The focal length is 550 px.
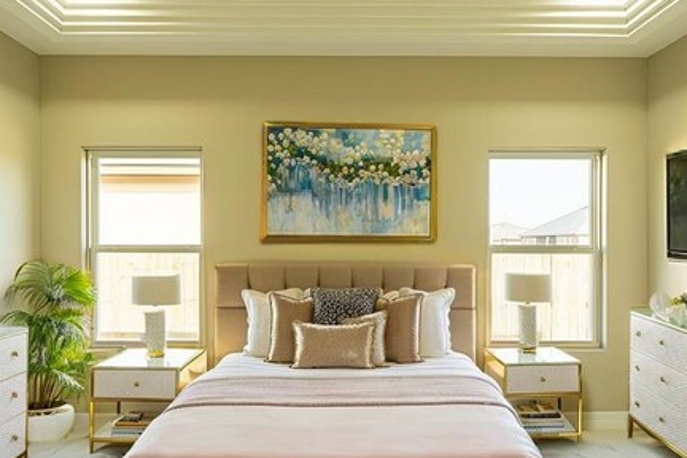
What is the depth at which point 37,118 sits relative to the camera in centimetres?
423

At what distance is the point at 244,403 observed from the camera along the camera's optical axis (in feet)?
8.73

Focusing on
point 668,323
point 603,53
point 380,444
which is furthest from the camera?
point 603,53

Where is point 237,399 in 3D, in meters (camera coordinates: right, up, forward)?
(-0.51, -0.83, 2.70)

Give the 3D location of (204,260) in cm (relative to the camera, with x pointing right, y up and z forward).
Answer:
(-103, -23, 420)

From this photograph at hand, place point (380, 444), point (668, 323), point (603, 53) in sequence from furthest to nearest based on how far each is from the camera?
point (603, 53)
point (668, 323)
point (380, 444)

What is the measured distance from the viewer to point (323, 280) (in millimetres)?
4035

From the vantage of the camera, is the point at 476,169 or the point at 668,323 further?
the point at 476,169

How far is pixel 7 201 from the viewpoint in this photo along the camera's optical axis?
388 cm

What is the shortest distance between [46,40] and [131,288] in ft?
5.99

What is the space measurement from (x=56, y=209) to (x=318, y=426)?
2.96 meters

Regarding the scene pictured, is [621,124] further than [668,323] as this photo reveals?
Yes

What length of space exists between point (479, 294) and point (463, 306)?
229mm

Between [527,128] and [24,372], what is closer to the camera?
[24,372]

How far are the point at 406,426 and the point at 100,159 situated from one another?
3.23 meters

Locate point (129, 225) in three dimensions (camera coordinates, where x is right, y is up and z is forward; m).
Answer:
(-1.64, 0.03, 4.37)

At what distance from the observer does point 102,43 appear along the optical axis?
4001mm

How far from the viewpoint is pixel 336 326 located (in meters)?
3.41

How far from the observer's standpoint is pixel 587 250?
165 inches

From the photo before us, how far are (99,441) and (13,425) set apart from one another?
24.0 inches

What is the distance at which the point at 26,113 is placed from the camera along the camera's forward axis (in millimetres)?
4100

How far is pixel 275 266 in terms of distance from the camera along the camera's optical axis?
13.3 feet

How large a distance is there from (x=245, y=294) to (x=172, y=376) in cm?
69
